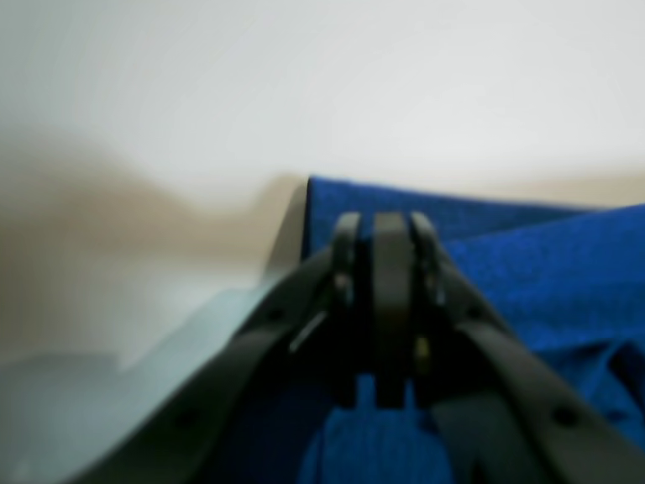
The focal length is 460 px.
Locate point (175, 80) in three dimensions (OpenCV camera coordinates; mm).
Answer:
(-68, -76, 230)

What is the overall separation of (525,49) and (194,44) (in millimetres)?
165

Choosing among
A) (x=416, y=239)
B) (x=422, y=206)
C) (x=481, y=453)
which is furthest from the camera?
(x=422, y=206)

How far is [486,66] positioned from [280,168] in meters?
0.12

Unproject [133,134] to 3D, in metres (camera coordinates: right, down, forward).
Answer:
(-0.086, -0.049, 0.227)

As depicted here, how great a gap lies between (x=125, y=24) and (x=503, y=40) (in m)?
0.18

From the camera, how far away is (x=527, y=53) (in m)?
0.23

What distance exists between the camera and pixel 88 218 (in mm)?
223

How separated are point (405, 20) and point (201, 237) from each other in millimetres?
147

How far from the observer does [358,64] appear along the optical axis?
9.05 inches

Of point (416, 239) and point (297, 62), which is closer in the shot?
point (416, 239)

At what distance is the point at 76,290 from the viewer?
0.718ft

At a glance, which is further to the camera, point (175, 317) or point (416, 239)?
point (175, 317)

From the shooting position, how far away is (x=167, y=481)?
0.173 ft

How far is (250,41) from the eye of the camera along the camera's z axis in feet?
0.76

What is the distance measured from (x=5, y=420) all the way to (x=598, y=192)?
0.30 m

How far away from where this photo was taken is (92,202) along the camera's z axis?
0.22m

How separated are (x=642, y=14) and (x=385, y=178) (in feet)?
0.55

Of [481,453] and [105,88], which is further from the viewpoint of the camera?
[105,88]

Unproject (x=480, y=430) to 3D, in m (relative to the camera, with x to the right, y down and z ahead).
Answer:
(0.026, 0.031, 0.070)

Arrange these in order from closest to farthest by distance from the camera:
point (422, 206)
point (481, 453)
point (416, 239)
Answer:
point (481, 453)
point (416, 239)
point (422, 206)

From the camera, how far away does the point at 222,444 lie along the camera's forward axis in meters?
0.06

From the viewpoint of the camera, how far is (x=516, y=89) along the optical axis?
0.752 feet
